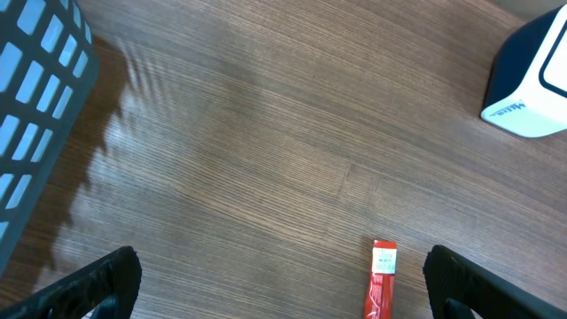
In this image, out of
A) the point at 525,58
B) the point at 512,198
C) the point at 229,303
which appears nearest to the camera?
the point at 229,303

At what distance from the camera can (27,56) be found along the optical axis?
0.560 ft

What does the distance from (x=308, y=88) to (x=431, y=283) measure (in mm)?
259

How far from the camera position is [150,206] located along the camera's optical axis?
0.906 feet

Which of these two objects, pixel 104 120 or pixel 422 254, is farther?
pixel 422 254

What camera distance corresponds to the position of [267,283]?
0.940 feet

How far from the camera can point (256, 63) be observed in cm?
31.4

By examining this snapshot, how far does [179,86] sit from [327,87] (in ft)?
0.525

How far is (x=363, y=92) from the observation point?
0.333 meters

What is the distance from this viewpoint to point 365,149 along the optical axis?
324mm

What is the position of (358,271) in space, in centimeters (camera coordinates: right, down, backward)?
(7.9, 11.8, -30.5)

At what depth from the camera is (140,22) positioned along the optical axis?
297mm

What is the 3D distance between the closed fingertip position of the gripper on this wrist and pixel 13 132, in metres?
0.198

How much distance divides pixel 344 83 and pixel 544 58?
0.205 m

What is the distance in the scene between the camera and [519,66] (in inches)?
12.45

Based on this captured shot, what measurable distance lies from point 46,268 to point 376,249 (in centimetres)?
31.7

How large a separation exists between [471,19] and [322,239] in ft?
1.143

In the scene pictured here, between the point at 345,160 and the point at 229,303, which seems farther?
the point at 345,160

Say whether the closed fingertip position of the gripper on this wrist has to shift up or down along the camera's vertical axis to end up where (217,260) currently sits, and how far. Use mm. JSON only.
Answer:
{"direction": "down", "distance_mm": 64}

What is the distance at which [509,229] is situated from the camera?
0.345 m

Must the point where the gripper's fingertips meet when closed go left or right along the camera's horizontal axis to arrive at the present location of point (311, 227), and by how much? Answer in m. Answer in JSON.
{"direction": "right", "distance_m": 0.030}

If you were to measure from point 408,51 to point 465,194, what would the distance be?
0.186 meters

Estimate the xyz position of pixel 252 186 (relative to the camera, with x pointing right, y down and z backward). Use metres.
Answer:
(-0.032, 0.027, -0.296)

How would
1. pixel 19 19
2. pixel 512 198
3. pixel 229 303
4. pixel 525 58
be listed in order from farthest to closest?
pixel 512 198 > pixel 525 58 > pixel 229 303 > pixel 19 19

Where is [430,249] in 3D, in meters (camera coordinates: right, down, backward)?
(0.165, 0.101, -0.323)

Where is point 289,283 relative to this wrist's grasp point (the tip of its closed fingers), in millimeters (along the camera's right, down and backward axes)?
(6, 91, -195)

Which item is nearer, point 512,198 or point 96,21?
point 96,21
